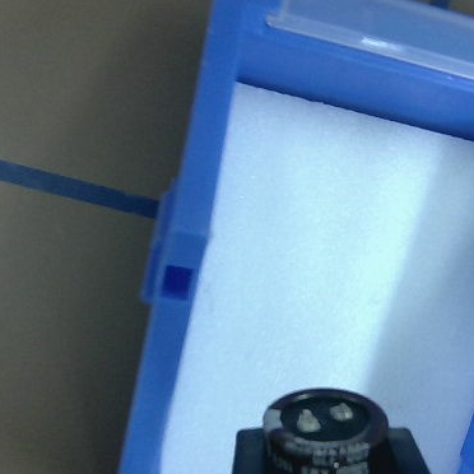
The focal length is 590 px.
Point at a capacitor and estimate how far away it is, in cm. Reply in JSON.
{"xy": [325, 435], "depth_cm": 13.5}
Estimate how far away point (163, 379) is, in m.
0.204
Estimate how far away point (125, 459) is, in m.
0.211
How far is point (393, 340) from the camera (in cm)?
32.4
